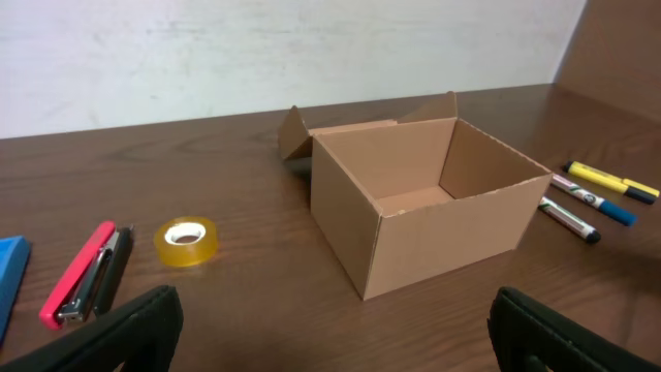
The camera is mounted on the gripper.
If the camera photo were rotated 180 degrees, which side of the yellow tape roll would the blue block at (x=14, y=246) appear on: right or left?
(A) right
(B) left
(A) right
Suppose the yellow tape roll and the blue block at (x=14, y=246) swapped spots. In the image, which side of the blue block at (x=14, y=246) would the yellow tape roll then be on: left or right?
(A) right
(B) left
(B) left
